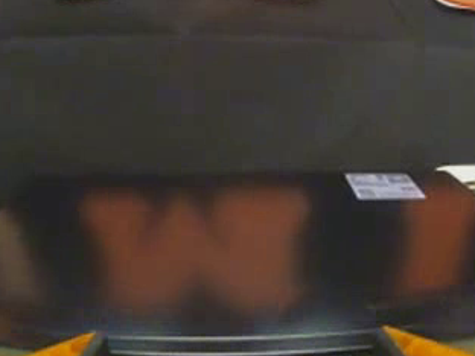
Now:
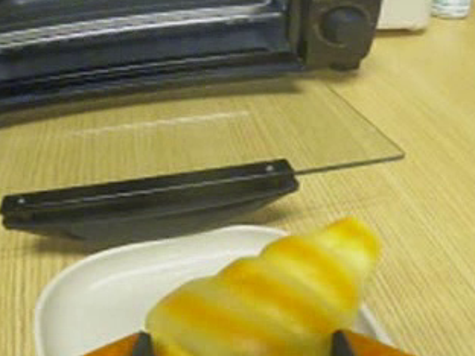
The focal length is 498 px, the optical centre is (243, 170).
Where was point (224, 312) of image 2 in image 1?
out of view
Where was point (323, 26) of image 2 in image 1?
out of view
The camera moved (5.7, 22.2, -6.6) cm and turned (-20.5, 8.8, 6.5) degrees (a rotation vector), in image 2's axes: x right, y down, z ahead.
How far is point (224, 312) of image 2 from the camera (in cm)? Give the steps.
In image 1: out of view, so can't triangulate
Depth by eye ≈ 14.5 cm
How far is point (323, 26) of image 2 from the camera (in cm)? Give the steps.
In image 1: out of view, so can't triangulate
Depth by eye ≈ 35.9 cm
